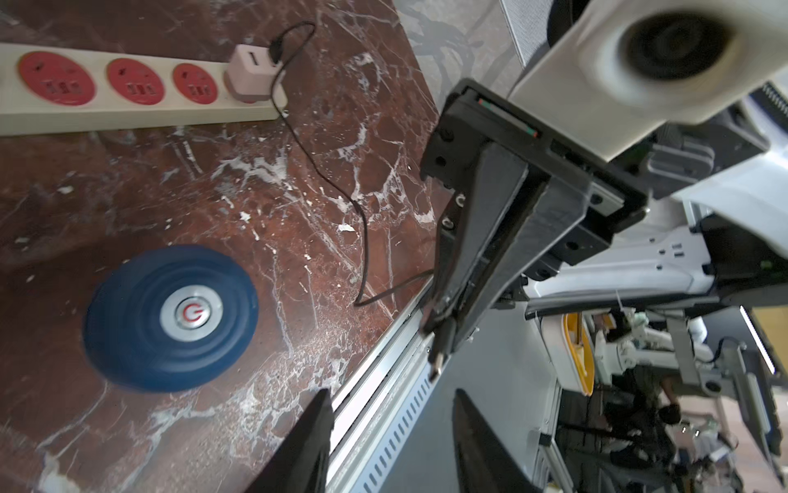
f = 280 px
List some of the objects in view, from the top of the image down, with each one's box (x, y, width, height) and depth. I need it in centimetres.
- black cable: [269, 21, 164, 286]; 25.7 cm
- blue round button: [84, 245, 175, 147]; 15.3 cm

